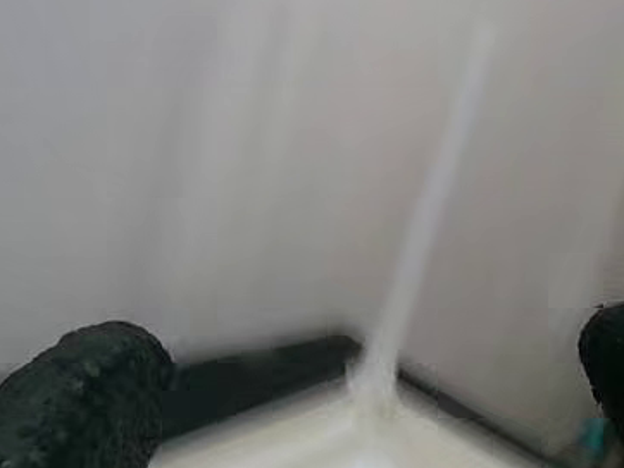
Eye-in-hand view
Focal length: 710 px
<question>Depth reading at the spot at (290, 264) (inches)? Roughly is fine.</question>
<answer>30 inches</answer>
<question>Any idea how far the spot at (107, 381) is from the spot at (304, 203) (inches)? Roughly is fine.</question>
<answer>26 inches</answer>
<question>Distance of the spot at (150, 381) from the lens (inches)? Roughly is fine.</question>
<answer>4 inches</answer>
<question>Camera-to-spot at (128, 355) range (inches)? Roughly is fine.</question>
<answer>3 inches</answer>
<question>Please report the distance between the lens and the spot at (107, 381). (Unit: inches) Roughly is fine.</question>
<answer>3 inches</answer>
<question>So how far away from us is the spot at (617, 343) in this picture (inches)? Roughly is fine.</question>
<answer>4 inches</answer>
